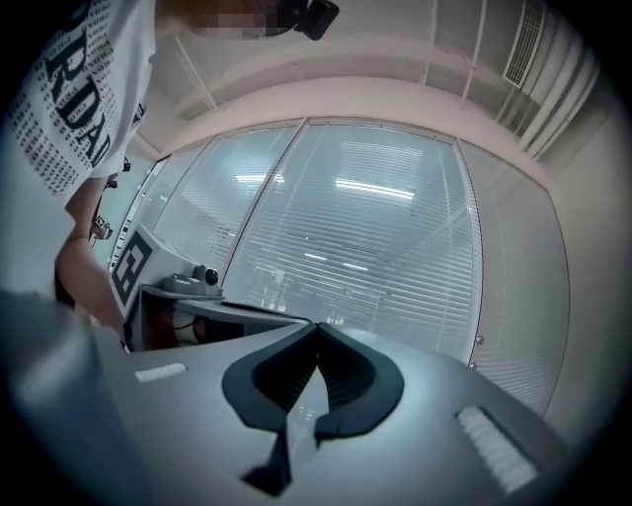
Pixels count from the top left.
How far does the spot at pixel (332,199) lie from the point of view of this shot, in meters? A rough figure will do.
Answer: 0.57 meters, roughly.
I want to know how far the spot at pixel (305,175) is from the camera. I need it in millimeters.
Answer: About 629 millimeters from the camera.
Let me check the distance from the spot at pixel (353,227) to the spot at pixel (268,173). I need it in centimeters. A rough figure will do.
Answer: Somewhere around 51 centimeters.
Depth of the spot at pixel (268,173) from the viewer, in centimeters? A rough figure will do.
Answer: The spot at pixel (268,173) sits about 68 centimeters away.
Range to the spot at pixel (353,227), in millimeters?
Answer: Somewhere near 524 millimeters.
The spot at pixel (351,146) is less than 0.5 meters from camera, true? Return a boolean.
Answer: False
